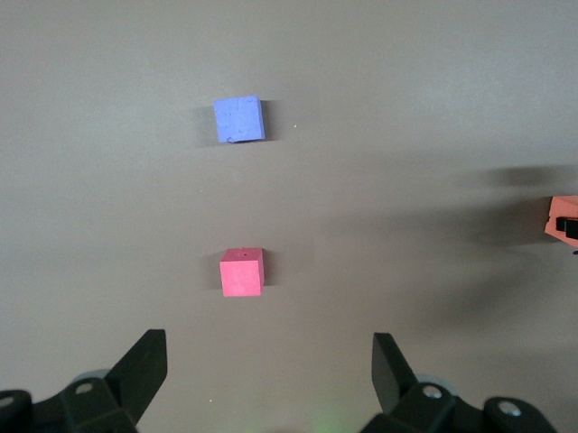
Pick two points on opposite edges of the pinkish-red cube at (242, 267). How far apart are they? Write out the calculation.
True size ≈ 7.8 cm
Endpoints: (242, 248), (242, 296)
Size in the image = 296 - 248 = 48 px
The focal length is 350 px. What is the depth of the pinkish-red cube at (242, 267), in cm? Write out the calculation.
Depth = focal length · true size / size in the image = 350 · 7.8 / 48 = 56.9 cm
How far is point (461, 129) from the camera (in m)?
0.544
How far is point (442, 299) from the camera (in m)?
0.613
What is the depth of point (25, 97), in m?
0.538
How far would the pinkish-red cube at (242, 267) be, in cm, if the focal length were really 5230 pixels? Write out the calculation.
Depth = focal length · true size / size in the image = 5230 · 7.8 / 48 = 849.9 cm
